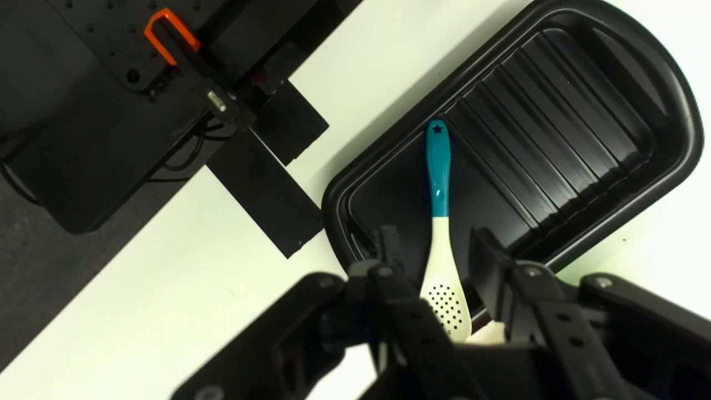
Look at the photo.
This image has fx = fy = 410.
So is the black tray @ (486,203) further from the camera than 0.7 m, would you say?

no

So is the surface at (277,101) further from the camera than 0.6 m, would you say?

no

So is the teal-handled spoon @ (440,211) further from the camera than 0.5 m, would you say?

no

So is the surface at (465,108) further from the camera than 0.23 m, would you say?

yes

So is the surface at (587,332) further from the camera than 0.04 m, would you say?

yes

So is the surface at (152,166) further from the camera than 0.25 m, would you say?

yes

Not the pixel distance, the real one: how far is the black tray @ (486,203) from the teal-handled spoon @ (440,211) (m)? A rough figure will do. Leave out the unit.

0.04

